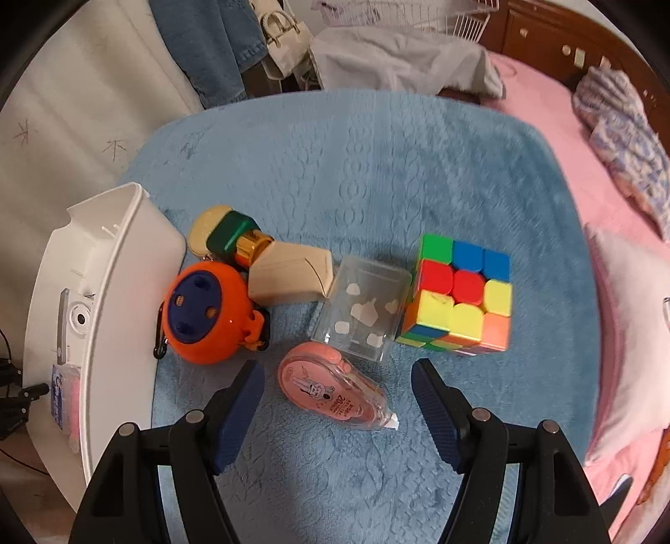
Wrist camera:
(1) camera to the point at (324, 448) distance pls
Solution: The depth is 6.0 inches.
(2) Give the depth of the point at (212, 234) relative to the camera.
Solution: 6.9 inches from the camera.
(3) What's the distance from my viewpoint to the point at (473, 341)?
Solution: Depth: 4.5 inches.
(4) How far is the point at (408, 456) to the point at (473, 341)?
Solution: Around 3.6 inches, point to point.
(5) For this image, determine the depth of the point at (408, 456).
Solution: 5.7 inches or so.
